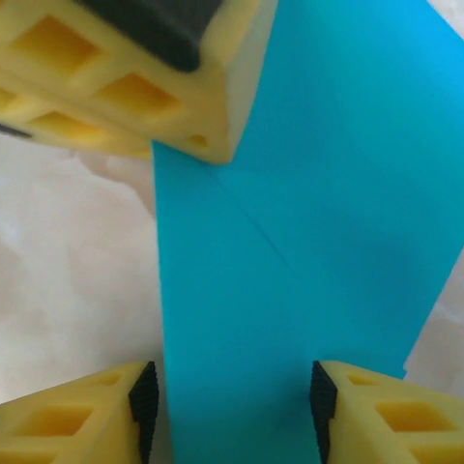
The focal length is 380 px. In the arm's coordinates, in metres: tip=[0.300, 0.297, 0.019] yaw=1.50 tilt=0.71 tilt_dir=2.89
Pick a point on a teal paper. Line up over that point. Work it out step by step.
Teal paper: at (306, 250)
Going straight down, the gripper lands at: (231, 376)
Error right in the image ≈ 0.023 m
Error up in the image ≈ 0.035 m
Image right, in the arm's axes = (cos(yaw), sin(yaw)) = (cos(1.50), sin(1.50)) = (0.071, 0.997)
Image up, in the arm's axes = (-sin(yaw), cos(yaw)) = (-0.997, 0.071)
Move = error right × image right + error up × image up = 0.023 × (0.071, 0.997) + 0.035 × (-0.997, 0.071) = (-0.033, 0.025) m
New position = tip + move = (0.300, 0.297) + (-0.033, 0.025) = (0.267, 0.322) m
Distance to move = √((-0.033)² + 0.025²) = 0.041 m
Lined up before the move (within 0.02 m)? 0.041 ≥ 0.02, so no
